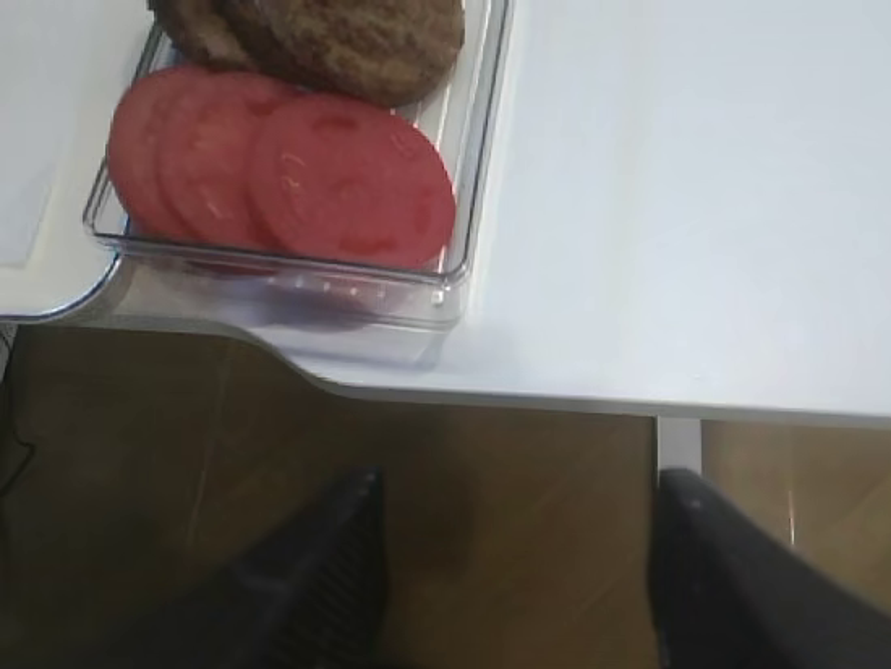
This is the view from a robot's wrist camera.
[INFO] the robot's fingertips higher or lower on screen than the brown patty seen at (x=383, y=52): lower
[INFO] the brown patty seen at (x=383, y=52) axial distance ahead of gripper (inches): 9
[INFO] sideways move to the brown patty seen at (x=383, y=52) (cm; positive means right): -5
